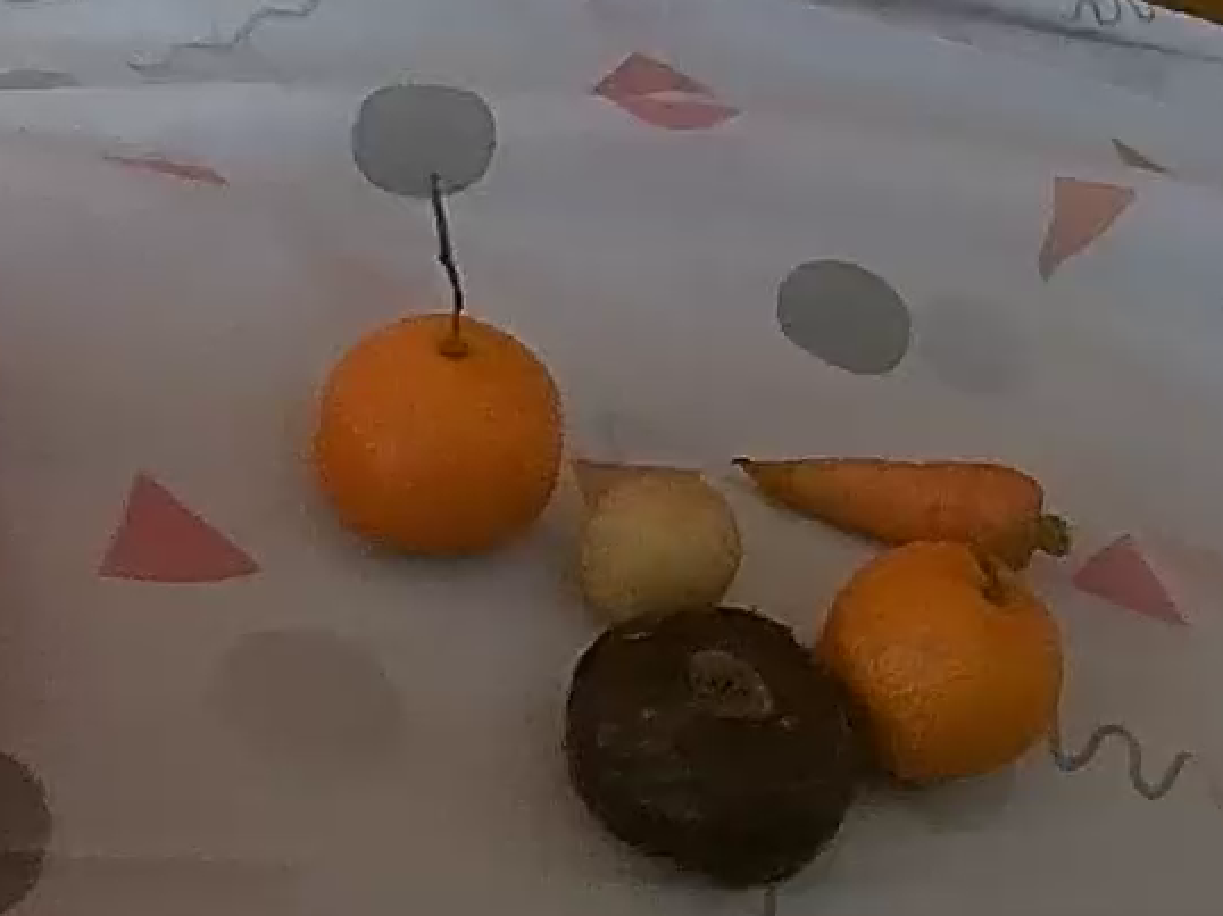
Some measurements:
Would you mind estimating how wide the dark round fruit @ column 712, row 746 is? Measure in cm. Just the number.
4.3
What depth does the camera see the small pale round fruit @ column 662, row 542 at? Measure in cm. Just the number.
21.8
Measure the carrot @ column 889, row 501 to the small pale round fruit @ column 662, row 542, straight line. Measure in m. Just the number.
0.055
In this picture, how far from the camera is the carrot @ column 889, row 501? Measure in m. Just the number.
0.248
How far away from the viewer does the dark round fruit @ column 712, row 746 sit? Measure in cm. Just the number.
19.0
